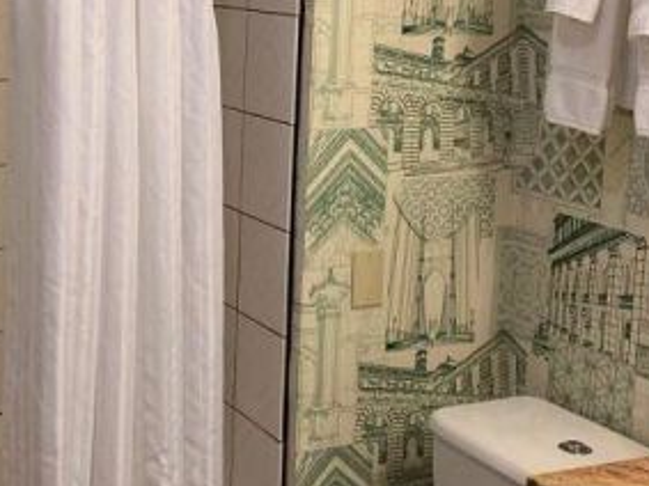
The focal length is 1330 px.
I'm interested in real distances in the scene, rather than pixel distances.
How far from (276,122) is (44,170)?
1.43ft

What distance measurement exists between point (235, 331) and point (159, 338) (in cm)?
30

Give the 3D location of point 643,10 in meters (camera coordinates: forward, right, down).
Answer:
(2.01, 0.47, -0.35)

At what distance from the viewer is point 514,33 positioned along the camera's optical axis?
7.99 feet

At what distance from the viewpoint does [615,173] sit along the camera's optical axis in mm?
2302

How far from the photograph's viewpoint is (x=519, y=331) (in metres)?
2.54

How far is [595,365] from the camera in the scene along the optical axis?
2.40m

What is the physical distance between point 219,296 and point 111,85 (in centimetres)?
40

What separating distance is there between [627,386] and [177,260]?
795mm

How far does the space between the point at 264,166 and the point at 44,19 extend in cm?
50

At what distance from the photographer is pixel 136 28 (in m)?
2.12

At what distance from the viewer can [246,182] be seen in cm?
240

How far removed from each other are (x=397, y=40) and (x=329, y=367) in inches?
22.9

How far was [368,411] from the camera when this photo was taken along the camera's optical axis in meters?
2.42

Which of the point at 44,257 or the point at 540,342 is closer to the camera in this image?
the point at 44,257

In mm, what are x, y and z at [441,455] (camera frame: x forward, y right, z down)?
(2342, 197, 361)

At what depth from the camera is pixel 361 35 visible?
2261 mm

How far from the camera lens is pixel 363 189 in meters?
2.33

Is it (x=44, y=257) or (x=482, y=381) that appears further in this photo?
(x=482, y=381)

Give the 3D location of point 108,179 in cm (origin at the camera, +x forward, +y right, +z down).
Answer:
(214, -35, -10)
